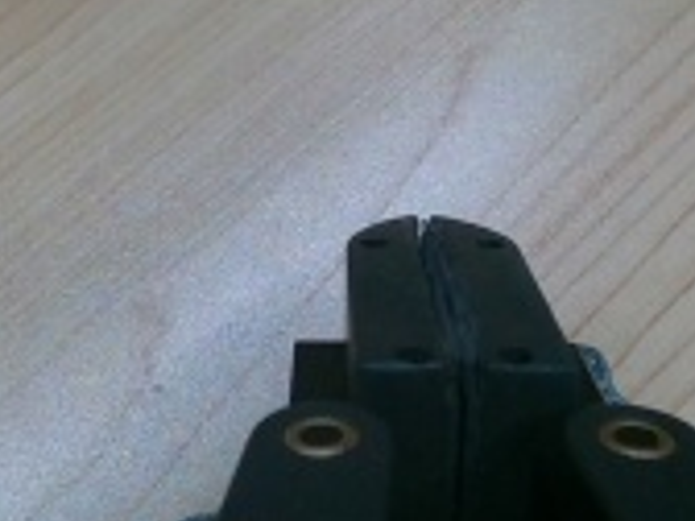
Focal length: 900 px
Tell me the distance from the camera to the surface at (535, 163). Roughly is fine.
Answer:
139 mm.
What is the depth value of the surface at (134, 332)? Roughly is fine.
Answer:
127 mm.
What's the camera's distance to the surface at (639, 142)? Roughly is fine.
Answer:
141 mm.
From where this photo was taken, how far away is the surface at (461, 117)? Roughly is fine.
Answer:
142 mm.
